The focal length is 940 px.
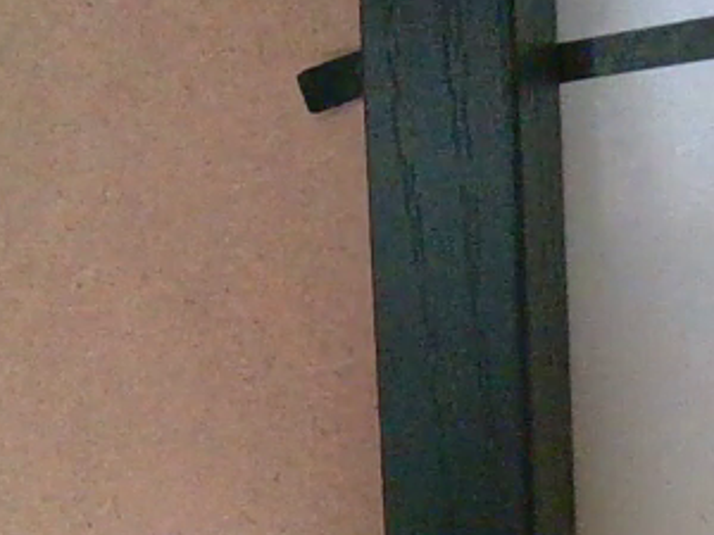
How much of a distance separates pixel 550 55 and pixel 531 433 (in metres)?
0.04

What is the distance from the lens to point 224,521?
0.371 feet

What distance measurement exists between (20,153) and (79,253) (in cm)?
1.6

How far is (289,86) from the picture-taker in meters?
0.11

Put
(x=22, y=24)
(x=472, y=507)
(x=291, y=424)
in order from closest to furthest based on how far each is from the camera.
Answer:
(x=472, y=507) < (x=291, y=424) < (x=22, y=24)

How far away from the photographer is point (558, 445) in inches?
3.53

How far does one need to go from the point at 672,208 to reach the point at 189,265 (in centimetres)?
5.7

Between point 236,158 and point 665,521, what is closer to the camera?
point 665,521

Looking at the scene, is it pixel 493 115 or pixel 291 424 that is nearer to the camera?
pixel 493 115

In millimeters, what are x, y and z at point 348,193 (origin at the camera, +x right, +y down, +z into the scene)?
(-1, -8, 107)

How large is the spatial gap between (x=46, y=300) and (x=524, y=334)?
70mm

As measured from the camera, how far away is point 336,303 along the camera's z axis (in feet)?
0.35

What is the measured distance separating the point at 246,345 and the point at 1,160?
45 millimetres

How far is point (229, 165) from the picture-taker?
11.4 cm

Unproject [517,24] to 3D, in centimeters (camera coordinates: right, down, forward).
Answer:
(1.5, -2.1, 8.6)

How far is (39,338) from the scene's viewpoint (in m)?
0.13

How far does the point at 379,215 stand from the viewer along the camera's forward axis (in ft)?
0.30

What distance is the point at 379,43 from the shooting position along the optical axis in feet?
0.30

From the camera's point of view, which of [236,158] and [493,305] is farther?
[236,158]

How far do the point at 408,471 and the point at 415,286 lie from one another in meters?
0.02

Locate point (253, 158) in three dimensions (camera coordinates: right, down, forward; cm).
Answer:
(-1.2, -1.2, 11.3)

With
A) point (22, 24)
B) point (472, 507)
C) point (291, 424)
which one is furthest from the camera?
point (22, 24)

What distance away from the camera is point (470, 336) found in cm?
8.6
